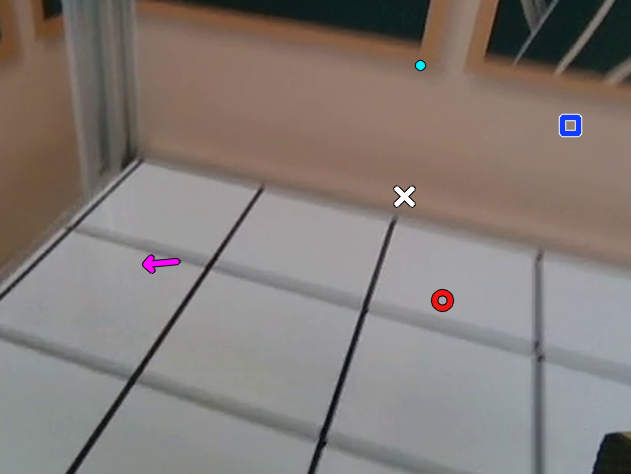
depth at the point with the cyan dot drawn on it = 44.7 centimeters.
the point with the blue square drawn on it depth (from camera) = 44.3 centimeters.
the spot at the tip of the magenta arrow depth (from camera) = 40.4 centimeters.
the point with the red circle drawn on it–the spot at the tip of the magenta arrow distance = 18.5 centimeters.
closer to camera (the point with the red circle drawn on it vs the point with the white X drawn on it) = The point with the red circle drawn on it.
